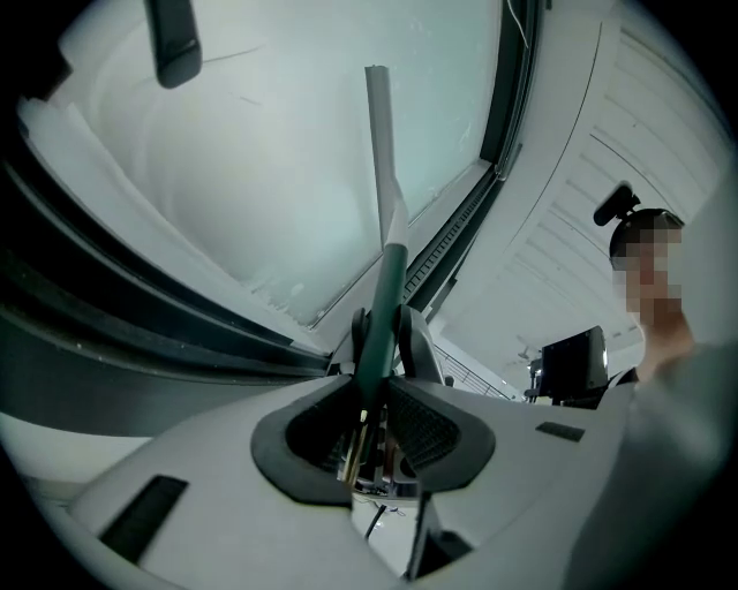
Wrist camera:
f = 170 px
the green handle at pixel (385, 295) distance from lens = 12.1 cm
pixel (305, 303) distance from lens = 22.7 cm
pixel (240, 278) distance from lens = 13.6 cm
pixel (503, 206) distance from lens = 108.1 cm
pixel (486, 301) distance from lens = 218.6 cm
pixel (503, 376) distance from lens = 329.0 cm
